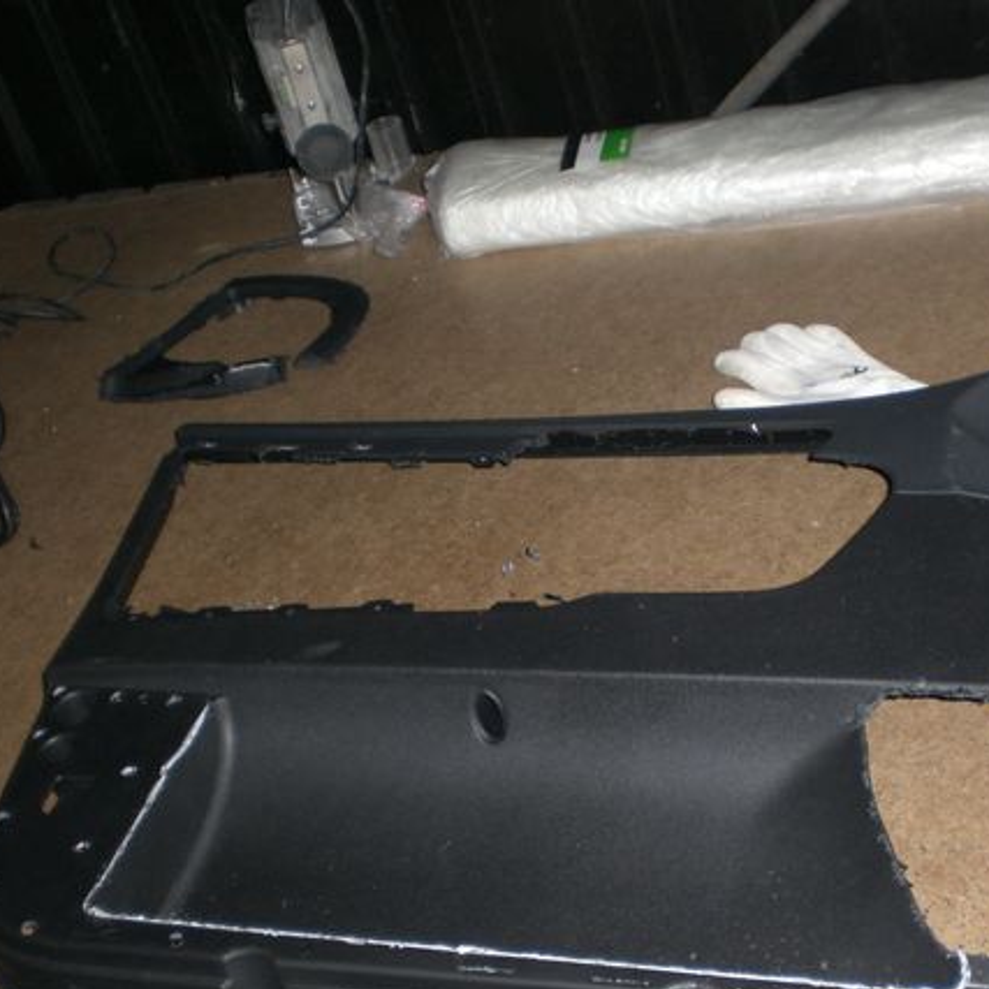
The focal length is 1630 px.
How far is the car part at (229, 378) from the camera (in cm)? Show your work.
Edge pixels: (98, 384), (369, 293)
Actual span ≈ 31.3 cm
Span in pixels = √((369 - 98)² + (384 - 293)²) = 286 px
Distance = focal length × actual span / span in pixels = 1630 × 31.3 / 286 = 178.4 cm
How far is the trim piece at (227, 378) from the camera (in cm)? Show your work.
Edge pixels: (99, 383), (369, 294)
Actual span ≈ 31.2 cm
Span in pixels = √((369 - 99)² + (383 - 294)²) = 284 px
Distance = focal length × actual span / span in pixels = 1630 × 31.2 / 284 = 179.1 cm
